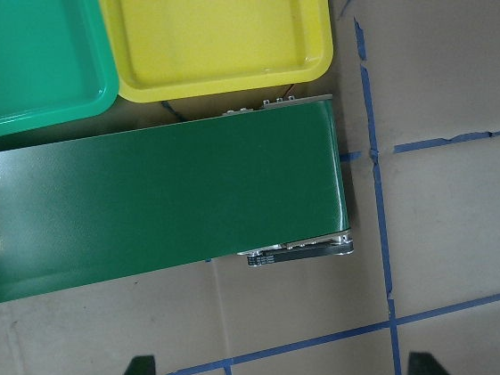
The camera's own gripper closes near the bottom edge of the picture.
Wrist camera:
(1) How far to the side of the end effector does the yellow tray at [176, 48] lie? Roughly is fine. Spell it out.
Solution: Left ten centimetres
(2) In the picture from the camera on the wrist, what's the up/down difference between the yellow tray and the gripper's direction line? Roughly is fine. Spell it out.
Solution: Up twenty-two centimetres
(3) After a 60 centimetres push forward along its pointing axis, is the end effector still shy of the yellow tray?
Solution: No
